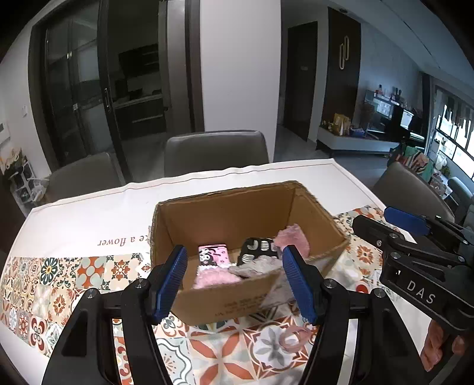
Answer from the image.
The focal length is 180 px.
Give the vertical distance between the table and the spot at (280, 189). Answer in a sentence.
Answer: It's 0.138 m up.
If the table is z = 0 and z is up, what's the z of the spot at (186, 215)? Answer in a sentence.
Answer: Its height is 0.119 m.
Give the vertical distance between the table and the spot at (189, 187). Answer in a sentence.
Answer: It's 0.000 m up.
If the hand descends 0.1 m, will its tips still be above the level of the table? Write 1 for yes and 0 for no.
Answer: 1
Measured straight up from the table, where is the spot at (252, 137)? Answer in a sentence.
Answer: It's 0.084 m up.
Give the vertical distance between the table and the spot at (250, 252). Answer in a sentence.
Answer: Its height is 0.078 m.
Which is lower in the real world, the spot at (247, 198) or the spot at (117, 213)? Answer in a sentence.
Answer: The spot at (117, 213) is lower.
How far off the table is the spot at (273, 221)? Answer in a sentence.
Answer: Its height is 0.069 m.
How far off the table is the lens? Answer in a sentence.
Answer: It's 0.315 m up.
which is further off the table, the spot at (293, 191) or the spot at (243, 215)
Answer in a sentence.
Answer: The spot at (293, 191) is higher.
